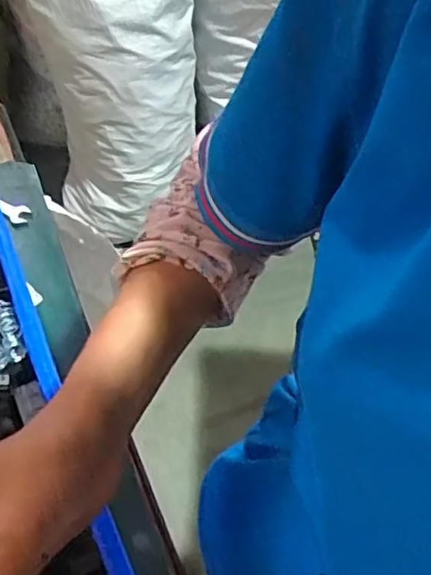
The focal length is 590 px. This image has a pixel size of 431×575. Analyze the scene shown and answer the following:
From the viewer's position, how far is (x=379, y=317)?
205 mm

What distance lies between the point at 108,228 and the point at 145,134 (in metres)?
0.283

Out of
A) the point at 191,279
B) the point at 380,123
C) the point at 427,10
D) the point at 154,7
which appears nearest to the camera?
the point at 427,10

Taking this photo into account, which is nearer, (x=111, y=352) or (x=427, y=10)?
(x=427, y=10)

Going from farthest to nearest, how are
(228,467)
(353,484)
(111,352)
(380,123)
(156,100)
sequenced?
(156,100), (228,467), (111,352), (353,484), (380,123)

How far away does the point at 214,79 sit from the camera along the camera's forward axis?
1.567 m

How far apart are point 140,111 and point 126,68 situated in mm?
124

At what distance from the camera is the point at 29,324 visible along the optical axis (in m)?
0.455

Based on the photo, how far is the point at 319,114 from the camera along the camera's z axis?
0.803 ft

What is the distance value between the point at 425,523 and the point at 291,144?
0.555 feet

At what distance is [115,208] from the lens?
1473 mm

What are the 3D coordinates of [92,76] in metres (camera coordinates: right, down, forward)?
(-0.256, -0.437, 1.202)

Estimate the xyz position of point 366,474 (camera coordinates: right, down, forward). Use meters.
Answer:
(0.061, 0.075, 0.241)

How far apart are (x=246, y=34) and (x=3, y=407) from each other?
1.256 meters

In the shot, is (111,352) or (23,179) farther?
(23,179)

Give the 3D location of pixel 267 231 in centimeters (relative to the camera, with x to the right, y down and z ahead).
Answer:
(2.9, -3.1, 32.8)

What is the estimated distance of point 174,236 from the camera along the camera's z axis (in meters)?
0.352

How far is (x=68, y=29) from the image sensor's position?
110.5cm

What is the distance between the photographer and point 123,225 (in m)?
1.534

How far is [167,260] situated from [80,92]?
3.285 ft

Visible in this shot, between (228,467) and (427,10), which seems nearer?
(427,10)

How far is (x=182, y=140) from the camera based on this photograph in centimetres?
151.4

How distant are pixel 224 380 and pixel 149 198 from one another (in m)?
0.505
